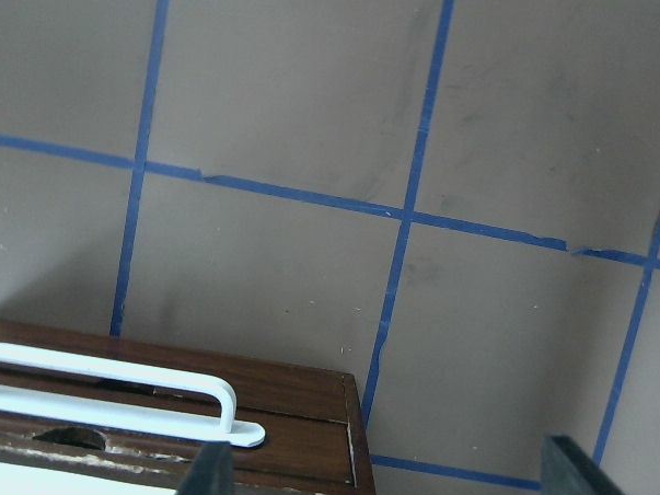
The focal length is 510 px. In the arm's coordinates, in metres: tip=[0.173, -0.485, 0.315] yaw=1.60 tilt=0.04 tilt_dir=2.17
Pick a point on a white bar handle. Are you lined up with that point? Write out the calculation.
White bar handle: at (9, 399)
Going straight down, the gripper lands at: (350, 300)
Error right in the picture ≈ -0.213 m
Error up in the picture ≈ -0.031 m
Picture right, in the arm's axes = (cos(yaw), sin(yaw)) = (cos(1.60), sin(1.60)) = (-0.029, 1.000)
Picture up, in the arm's axes = (-sin(yaw), cos(yaw)) = (-1.000, -0.029)
Move = error right * picture right + error up * picture up = -0.213 * (-0.029, 1.000) + (-0.031) * (-1.000, -0.029) = (0.037, -0.212) m
New position = tip + move = (0.173, -0.485) + (0.037, -0.212) = (0.210, -0.697) m
Length of the move = sqrt(0.037^2 + (-0.212)^2) = 0.215 m
Lined up (within 0.02 m)? 0.215 >= 0.02, so no
